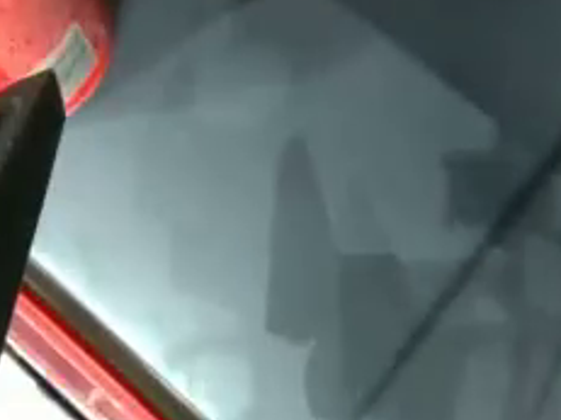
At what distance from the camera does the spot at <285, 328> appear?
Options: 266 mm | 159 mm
266 mm
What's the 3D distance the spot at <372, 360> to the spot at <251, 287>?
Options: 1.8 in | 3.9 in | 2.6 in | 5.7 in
1.8 in
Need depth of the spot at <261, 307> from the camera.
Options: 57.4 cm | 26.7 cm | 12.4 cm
26.7 cm
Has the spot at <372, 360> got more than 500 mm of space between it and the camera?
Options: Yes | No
No
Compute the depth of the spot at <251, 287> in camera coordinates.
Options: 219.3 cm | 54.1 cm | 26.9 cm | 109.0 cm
26.9 cm
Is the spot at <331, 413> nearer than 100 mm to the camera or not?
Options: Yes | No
No
